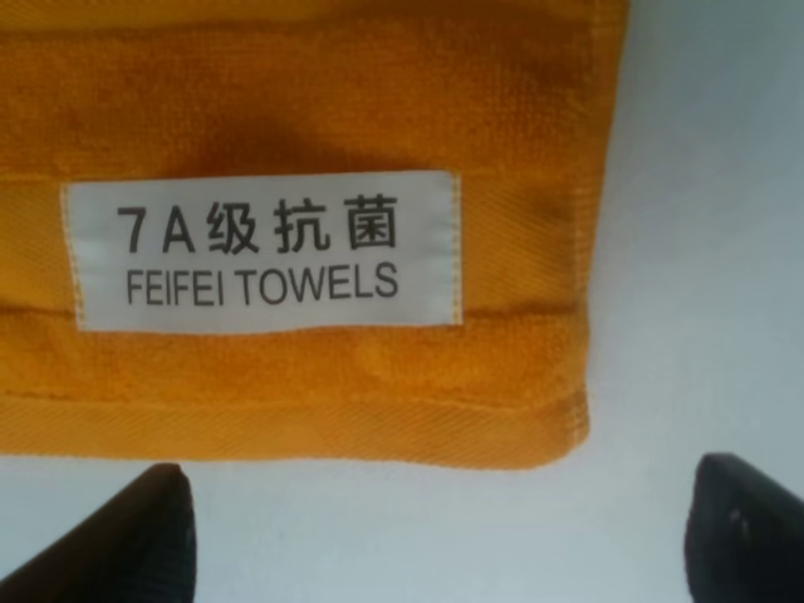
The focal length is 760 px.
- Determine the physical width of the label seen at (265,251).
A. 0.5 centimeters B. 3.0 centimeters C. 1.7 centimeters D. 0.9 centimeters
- B
